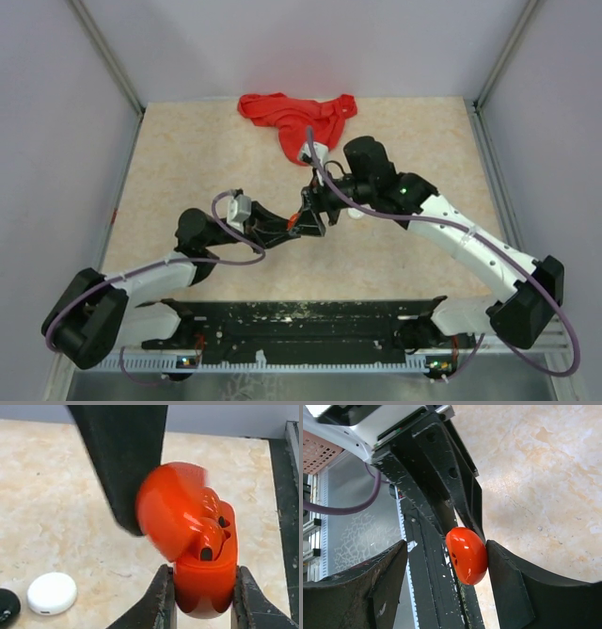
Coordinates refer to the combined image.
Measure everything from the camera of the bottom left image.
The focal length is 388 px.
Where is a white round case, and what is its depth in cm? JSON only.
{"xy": [53, 593], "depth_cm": 38.8}
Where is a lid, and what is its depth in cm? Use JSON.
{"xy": [168, 508], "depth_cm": 11.8}
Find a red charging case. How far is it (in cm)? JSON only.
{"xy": [202, 581], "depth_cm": 11.2}
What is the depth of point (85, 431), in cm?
12.2
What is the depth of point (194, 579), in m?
0.112
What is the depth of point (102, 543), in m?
0.474
